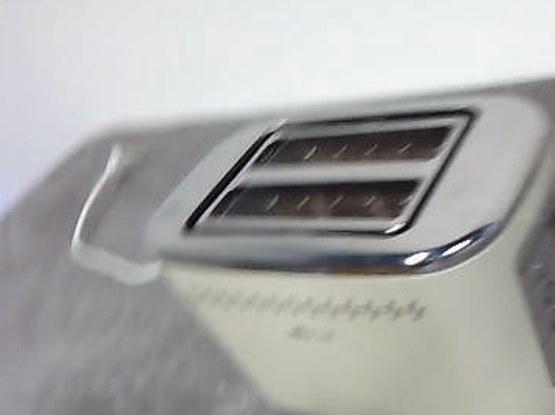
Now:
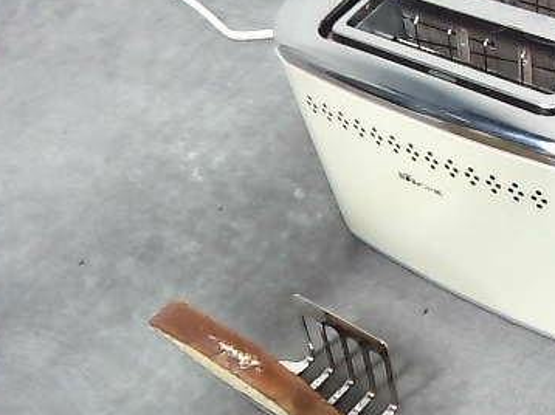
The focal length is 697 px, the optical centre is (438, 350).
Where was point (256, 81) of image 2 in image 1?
[167, 305]
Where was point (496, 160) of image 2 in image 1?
[367, 287]
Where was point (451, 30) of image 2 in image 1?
[306, 199]
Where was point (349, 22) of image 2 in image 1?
[212, 216]
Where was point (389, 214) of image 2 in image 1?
[299, 375]
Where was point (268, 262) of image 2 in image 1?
out of view
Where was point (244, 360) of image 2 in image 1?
out of view
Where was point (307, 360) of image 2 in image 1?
out of view
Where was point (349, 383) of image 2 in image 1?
out of view
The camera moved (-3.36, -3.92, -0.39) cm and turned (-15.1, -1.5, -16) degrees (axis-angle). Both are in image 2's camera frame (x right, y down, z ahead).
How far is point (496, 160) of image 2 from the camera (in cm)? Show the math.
In image 1: (367, 287)
Lens distortion: small
Corrected for the turn = (367, 287) rotated by (15.1, 1.5, 16) degrees = (429, 79)
Disparity in y = 79 - 160 = -81 px
Pixels from centre = 79 - 350 = -271 px
Depth = (focal length * move down - pixels from centre * move ahead) / disparity = (697 * (-3.92) - (-271) * (-0.39)) / (-81) = (-2732.24 - 105.69) / (-81) = -2837.93 / (-81) = 35.0 cm
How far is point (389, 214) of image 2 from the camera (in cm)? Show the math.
In image 1: (299, 375)
Lens distortion: small
Corrected for the turn = (299, 375) rotated by (15.1, 1.5, 16) degrees = (338, 153)
Disparity in y = 153 - 214 = -61 px
Pixels from centre = 153 - 350 = -197 px
Depth = (focal length * move down - pixels from centre * move ahead) / disparity = (697 * (-3.92) - (-197) * (-0.39)) / (-61) = (-2732.24 - 76.83) / (-61) = -2809.07 / (-61) = 46.1 cm
